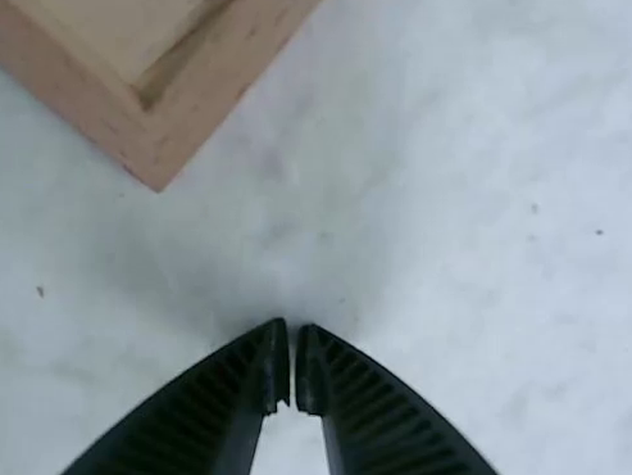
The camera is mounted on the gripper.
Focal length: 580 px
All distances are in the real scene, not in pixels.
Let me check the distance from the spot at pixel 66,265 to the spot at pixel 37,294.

0.9 cm.

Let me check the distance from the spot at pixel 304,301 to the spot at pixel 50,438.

6.5 cm.

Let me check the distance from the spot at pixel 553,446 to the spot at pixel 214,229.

8.7 cm.

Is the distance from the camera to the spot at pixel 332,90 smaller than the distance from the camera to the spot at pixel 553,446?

Yes.

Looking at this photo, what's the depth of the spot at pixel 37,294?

11.3 cm.

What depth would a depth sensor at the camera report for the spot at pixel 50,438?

12.5 cm.

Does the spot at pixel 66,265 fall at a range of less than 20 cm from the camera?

Yes.

